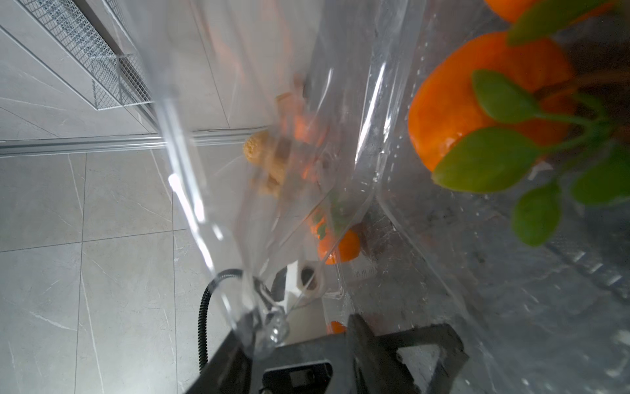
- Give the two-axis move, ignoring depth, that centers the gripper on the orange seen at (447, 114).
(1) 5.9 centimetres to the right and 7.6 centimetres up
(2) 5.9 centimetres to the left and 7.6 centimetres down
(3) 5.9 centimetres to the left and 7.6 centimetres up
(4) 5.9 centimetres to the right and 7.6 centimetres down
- (1) 5.9 centimetres to the right and 7.6 centimetres up
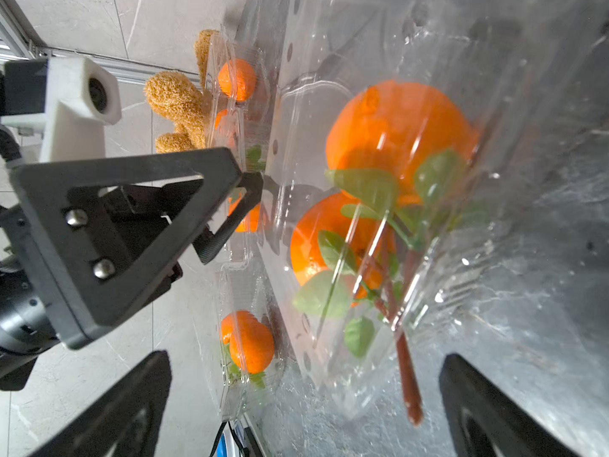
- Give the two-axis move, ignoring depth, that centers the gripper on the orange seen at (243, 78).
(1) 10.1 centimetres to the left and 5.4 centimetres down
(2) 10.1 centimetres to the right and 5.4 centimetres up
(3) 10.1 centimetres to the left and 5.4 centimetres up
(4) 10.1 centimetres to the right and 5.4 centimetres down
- (3) 10.1 centimetres to the left and 5.4 centimetres up
